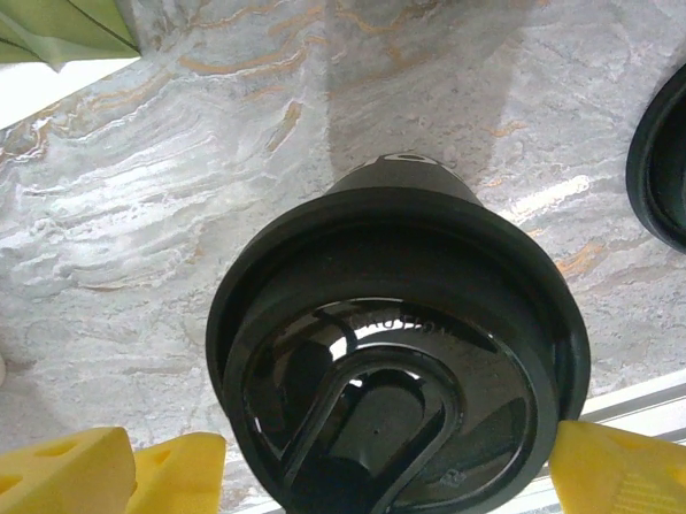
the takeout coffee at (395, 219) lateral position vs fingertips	right by 0.011 m
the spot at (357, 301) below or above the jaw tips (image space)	above
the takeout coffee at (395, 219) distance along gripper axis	0.016 m
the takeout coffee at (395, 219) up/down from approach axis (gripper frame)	up by 0.044 m
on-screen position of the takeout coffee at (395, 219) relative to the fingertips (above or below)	above
